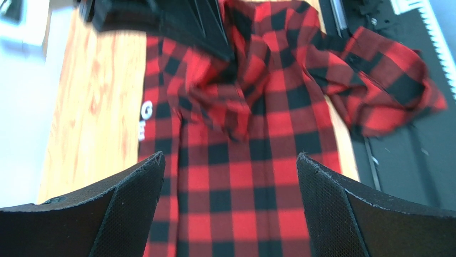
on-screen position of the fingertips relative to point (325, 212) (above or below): above
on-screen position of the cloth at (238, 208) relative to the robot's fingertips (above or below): below
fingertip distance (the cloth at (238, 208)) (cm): 25.9
